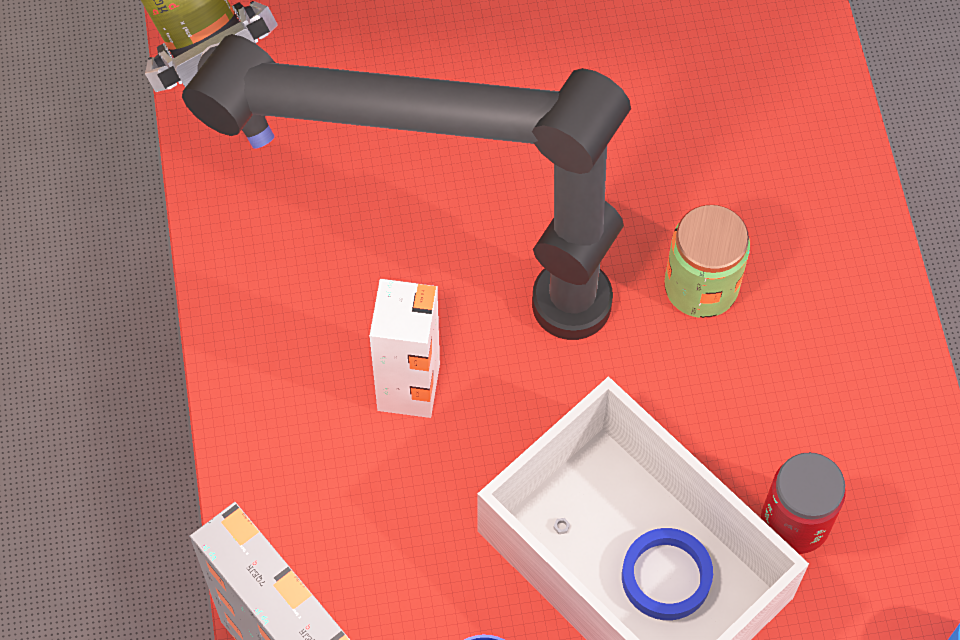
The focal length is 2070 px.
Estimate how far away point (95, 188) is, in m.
3.507
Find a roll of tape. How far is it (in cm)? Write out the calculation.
Pixel: (671, 540)
Endpoints: (667, 528), (667, 619)
Apparent size = 619 − 528 = 91 px
True size ≈ 10.4 cm
Distance from the camera = focal length × true size ÷ apparent size = 2070 × 10.4 ÷ 91 = 236.6 cm
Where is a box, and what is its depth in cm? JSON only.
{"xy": [405, 347], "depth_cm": 222.7}
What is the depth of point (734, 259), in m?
2.340
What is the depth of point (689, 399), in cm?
240.8
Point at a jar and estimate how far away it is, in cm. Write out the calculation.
Pixel: (707, 261)
Endpoints: (670, 251), (744, 270)
Apparent size = √((744 − 670)² + (270 − 251)²) = 76 px
True size ≈ 8.6 cm
Distance from the camera = focal length × true size ÷ apparent size = 2070 × 8.6 ÷ 76 = 234.2 cm
